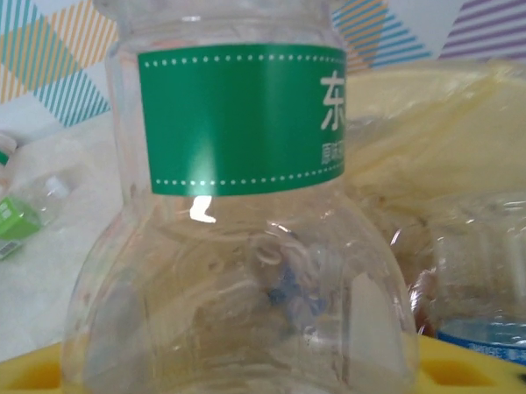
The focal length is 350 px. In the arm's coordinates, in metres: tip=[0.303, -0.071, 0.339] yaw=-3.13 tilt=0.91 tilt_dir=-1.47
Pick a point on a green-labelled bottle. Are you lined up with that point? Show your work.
Green-labelled bottle: pixel (242, 122)
Where the gripper would land if lowered straight down: (283, 366)
Offset right in the image ≈ 0.006 m (as if seen from straight overhead; perspective puts the point's pixel left of the landing spot)
Offset up in the image ≈ 0.028 m
Image right, in the arm's axes = (cos(yaw), sin(yaw)) = (cos(-3.13), sin(-3.13)) = (-1.000, -0.012)
Image up, in the arm's axes = (-sin(yaw), cos(yaw)) = (0.012, -1.000)
Move = offset right · image right + offset up · image up = 0.006 · (-1.000, -0.012) + 0.028 · (0.012, -1.000) = (-0.006, -0.028) m
Goal = tip + move = (0.303, -0.071) + (-0.006, -0.028) = (0.297, -0.099) m
Distance to move = √((-0.006)² + (-0.028)²) = 0.029 m
Lined up (within 0.02 m)? 0.029 ≥ 0.02, so no
